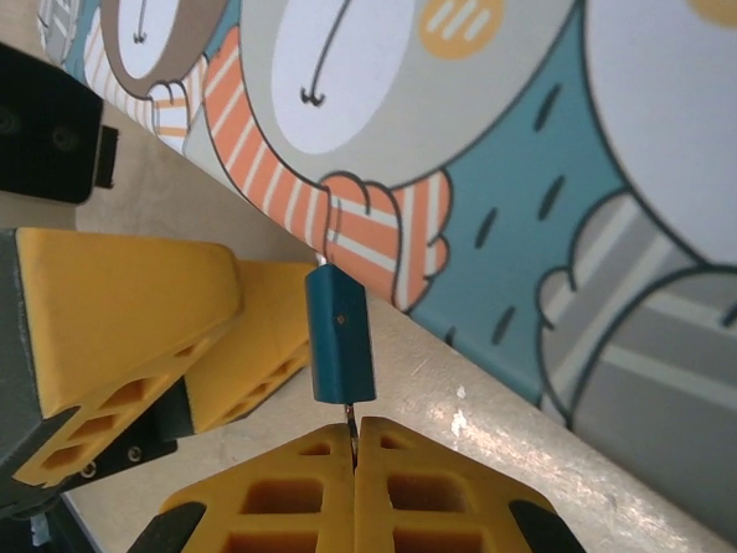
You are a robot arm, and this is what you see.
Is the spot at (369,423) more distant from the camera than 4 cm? Yep.
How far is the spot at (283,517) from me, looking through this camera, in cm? 6.1
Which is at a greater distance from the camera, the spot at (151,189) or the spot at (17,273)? spot at (151,189)
